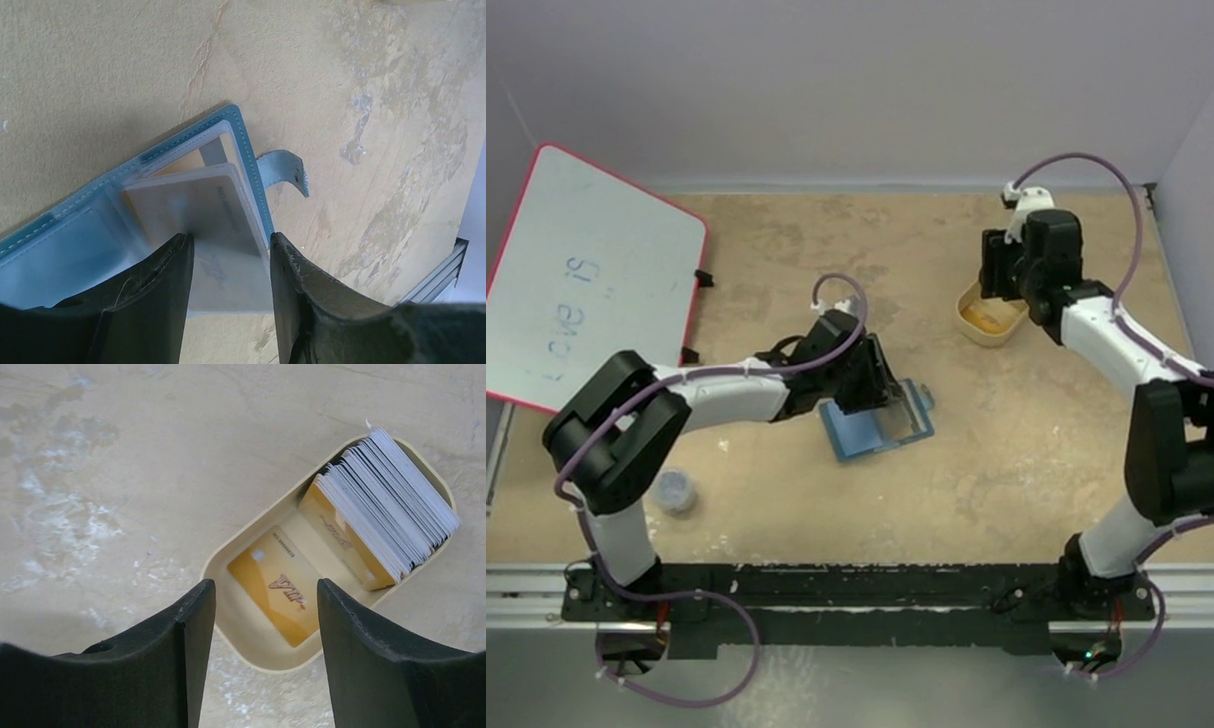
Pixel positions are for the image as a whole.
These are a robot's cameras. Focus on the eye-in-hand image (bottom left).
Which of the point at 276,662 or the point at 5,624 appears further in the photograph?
the point at 5,624

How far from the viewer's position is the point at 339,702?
0.337 feet

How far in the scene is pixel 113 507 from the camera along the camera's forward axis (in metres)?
0.293

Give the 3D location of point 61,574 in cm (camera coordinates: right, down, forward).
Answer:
(-15.5, 2.5, 29.3)

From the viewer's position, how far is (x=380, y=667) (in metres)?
0.064

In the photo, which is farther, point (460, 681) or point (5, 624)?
point (5, 624)

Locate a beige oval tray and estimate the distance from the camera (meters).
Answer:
(311, 540), 0.270 meters

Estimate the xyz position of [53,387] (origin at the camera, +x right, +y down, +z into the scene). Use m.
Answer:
(-0.170, -0.142, 0.310)

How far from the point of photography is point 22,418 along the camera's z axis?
1.019ft

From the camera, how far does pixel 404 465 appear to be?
0.212 meters

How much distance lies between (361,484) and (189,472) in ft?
0.476

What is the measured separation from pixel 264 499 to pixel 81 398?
0.188 metres

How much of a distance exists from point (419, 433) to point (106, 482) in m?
0.271

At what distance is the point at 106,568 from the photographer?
11.36 inches

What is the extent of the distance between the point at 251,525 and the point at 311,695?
0.473 feet

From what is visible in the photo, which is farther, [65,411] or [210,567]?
[65,411]

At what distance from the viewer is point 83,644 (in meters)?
0.285

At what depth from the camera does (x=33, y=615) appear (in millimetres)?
292
